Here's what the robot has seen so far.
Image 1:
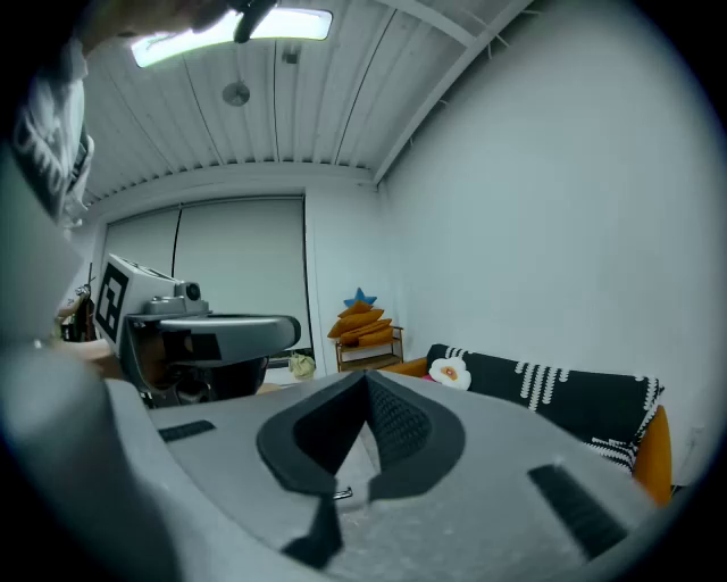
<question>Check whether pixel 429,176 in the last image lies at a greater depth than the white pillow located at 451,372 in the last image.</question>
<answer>yes</answer>
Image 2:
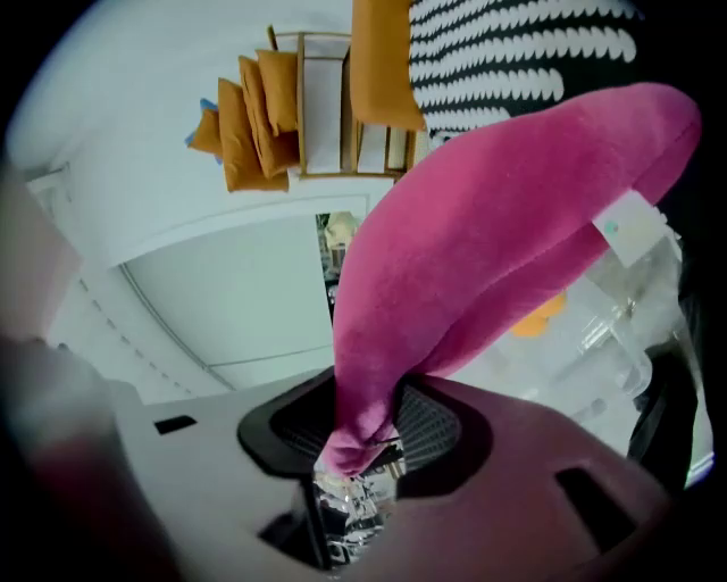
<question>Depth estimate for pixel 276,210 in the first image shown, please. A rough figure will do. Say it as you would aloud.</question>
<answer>one hundred ninety-seven centimetres</answer>
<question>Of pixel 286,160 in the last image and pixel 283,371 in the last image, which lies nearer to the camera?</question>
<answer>pixel 286,160 in the last image</answer>
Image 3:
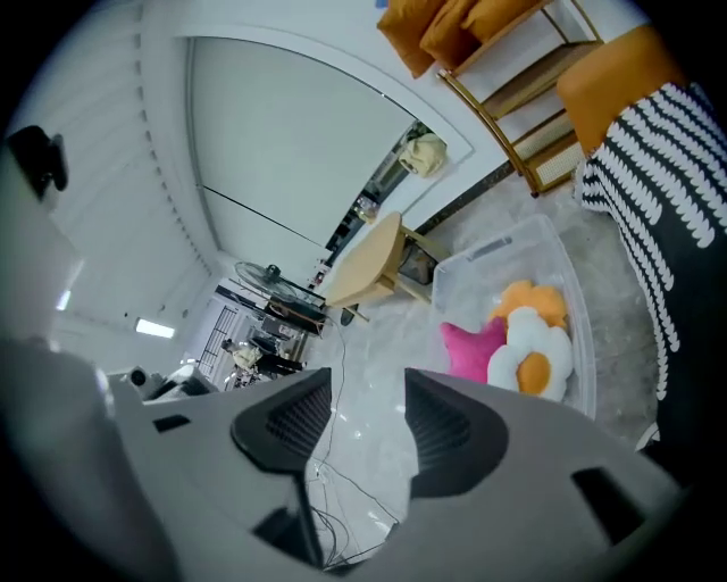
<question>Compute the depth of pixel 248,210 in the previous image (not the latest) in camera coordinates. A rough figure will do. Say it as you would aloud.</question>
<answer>eighty-seven centimetres</answer>
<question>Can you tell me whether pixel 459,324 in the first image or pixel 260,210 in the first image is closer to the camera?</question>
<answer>pixel 459,324 in the first image</answer>
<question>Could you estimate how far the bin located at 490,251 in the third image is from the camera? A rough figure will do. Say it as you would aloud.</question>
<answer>fifty-two centimetres</answer>
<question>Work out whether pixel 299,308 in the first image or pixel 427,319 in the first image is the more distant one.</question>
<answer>pixel 299,308 in the first image</answer>
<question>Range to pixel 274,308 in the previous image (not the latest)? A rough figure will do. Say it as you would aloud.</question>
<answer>one hundred fifty-six centimetres</answer>
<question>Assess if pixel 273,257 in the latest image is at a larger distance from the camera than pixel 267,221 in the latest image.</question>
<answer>yes</answer>
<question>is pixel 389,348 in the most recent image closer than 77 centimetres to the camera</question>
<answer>no</answer>
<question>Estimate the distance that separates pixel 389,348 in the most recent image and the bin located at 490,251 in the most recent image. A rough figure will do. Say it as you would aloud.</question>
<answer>ninety centimetres</answer>
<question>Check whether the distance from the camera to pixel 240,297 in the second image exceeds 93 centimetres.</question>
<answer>yes</answer>
